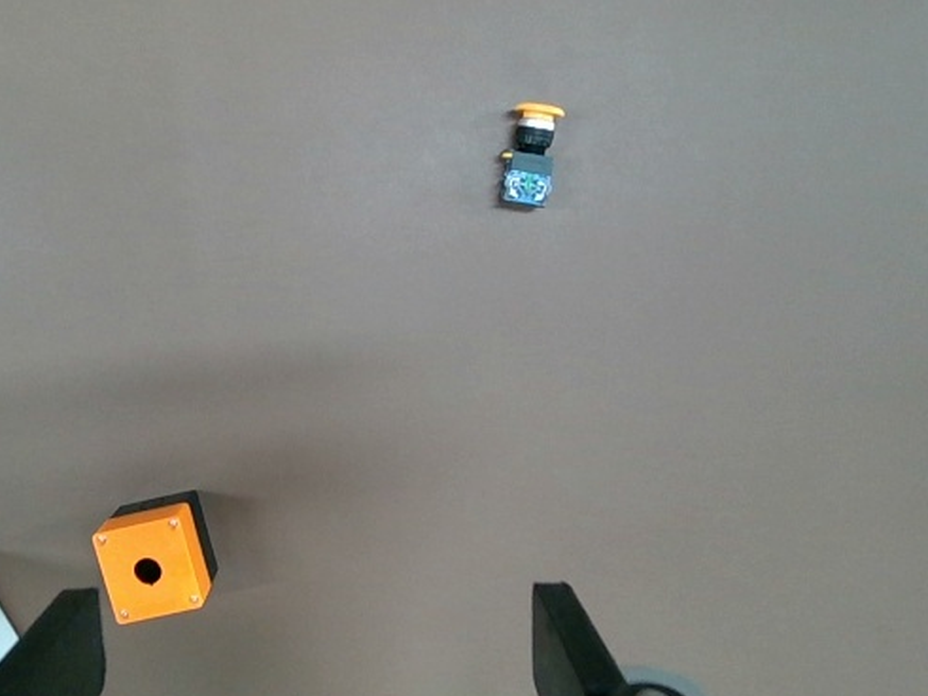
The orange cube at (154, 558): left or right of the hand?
left
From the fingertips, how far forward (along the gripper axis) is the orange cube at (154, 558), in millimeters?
around 390 millimetres
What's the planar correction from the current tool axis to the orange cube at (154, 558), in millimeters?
150 millimetres left, then 163 millimetres down
